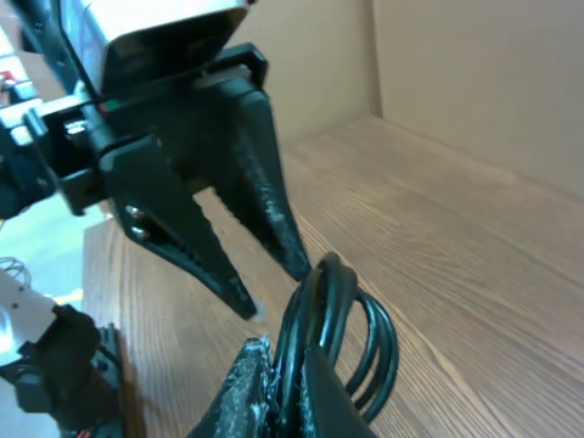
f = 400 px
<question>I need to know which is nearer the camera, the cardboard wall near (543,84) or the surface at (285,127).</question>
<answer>cardboard wall near (543,84)</answer>
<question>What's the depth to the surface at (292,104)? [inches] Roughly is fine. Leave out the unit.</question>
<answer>40</answer>
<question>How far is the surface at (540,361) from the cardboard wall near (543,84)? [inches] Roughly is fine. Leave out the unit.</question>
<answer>17</answer>
